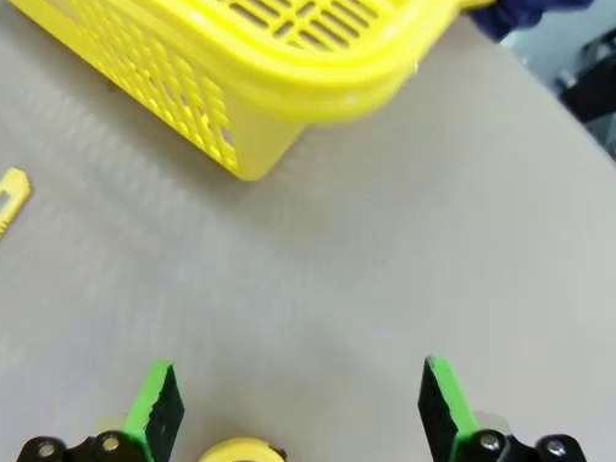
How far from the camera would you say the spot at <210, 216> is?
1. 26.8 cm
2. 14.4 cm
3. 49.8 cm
1.
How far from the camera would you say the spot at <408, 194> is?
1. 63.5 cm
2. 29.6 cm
2.
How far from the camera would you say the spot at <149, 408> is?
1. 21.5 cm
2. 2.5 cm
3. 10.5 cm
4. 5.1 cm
3.
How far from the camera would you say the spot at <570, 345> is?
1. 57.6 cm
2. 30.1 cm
2.
